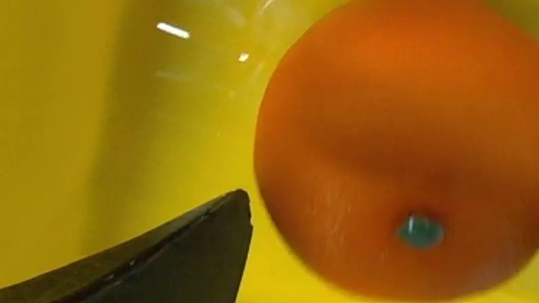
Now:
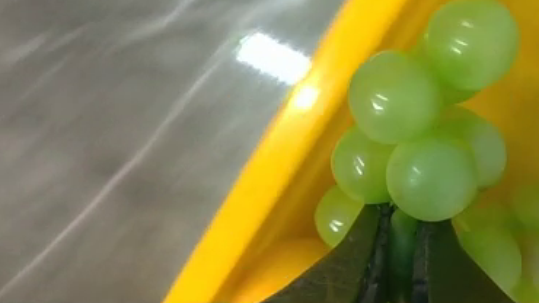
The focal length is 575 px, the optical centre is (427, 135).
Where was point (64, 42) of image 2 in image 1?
out of view
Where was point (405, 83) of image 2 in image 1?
out of view
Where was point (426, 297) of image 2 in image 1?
on the gripper
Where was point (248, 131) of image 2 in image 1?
out of view
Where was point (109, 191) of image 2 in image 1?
out of view
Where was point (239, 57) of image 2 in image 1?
out of view
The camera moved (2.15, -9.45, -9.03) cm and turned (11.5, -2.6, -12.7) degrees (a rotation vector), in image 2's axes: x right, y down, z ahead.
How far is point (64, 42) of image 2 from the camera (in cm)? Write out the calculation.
Same point in image 1: out of view, so can't triangulate
Depth ≈ 21.7 cm
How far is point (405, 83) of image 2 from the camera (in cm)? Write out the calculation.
Same point in image 1: out of view, so can't triangulate
Depth ≈ 11.6 cm
